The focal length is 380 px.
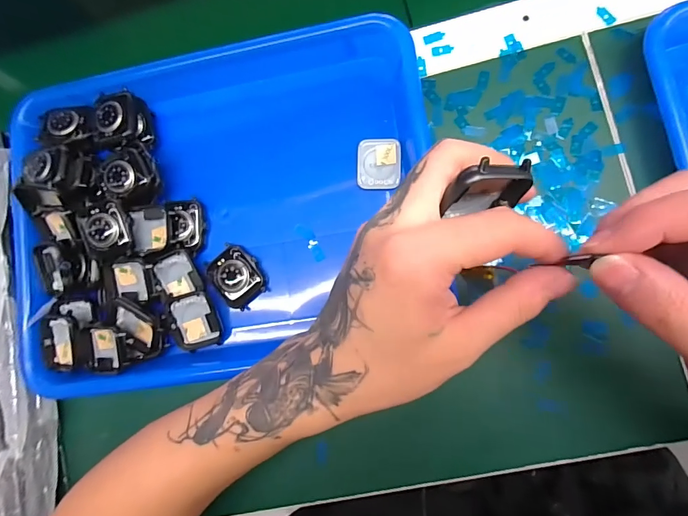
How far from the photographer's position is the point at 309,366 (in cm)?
17.6

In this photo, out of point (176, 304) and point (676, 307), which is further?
point (176, 304)

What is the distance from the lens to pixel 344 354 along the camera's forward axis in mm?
162

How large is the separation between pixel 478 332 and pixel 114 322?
27.3 cm

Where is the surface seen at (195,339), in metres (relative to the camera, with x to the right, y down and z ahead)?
(-0.118, 0.065, 0.305)

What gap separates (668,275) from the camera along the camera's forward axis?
0.133 meters

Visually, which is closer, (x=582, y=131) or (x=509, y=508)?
(x=582, y=131)

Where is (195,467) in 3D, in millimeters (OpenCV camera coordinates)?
(-74, 105, 194)

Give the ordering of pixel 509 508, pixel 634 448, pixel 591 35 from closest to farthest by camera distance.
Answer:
pixel 634 448 → pixel 591 35 → pixel 509 508

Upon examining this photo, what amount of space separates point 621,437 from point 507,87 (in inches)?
10.47

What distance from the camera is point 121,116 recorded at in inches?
11.83

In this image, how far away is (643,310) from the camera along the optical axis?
136 millimetres

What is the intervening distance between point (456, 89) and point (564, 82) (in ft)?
0.262

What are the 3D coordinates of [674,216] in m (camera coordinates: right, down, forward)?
(0.112, -0.014, 0.125)

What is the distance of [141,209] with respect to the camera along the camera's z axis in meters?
0.305

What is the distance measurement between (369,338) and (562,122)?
24.1cm

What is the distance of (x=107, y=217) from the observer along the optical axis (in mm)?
288

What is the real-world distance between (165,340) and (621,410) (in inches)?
13.28

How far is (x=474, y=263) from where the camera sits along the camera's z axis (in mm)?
144

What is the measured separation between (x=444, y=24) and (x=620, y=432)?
330 mm

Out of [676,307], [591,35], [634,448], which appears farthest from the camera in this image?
[591,35]

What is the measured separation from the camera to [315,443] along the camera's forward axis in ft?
0.953
